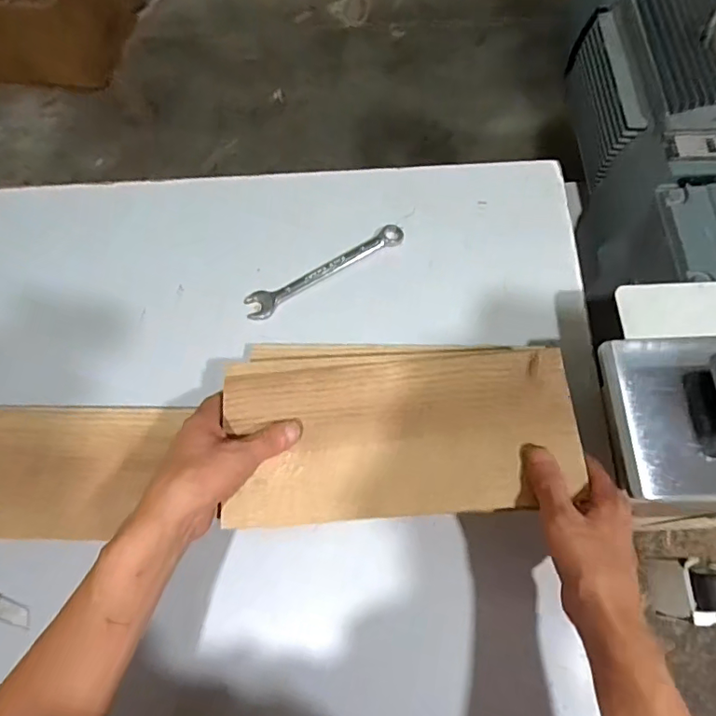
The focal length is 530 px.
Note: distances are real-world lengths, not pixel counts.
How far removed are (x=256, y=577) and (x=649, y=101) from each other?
2.375 feet

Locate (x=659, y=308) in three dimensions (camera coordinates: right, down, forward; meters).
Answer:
(0.280, -0.046, 0.494)

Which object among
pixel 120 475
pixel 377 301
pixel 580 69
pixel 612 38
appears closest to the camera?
pixel 120 475

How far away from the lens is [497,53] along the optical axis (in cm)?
204.3

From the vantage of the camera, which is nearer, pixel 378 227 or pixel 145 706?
pixel 145 706

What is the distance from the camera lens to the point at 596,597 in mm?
360

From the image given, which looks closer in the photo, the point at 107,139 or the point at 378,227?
the point at 378,227

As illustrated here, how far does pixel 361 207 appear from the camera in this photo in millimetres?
634

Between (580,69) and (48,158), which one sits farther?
(48,158)

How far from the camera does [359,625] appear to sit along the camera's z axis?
485 millimetres

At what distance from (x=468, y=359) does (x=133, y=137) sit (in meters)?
1.766

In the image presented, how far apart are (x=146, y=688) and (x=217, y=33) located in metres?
2.018

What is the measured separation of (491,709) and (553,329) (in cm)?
36.2

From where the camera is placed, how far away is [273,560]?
0.494 m

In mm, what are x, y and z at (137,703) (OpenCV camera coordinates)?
(-194, 304, 469)

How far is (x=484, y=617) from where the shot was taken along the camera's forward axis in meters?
0.475

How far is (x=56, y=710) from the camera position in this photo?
1.063ft

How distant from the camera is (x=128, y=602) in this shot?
14.24 inches

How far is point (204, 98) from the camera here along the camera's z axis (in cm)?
184.7

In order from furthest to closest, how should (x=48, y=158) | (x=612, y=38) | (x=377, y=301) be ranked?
1. (x=48, y=158)
2. (x=612, y=38)
3. (x=377, y=301)

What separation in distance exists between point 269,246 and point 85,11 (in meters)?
1.676

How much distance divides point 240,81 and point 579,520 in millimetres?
1907

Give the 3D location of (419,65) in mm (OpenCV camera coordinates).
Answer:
(234, -1118, 2035)
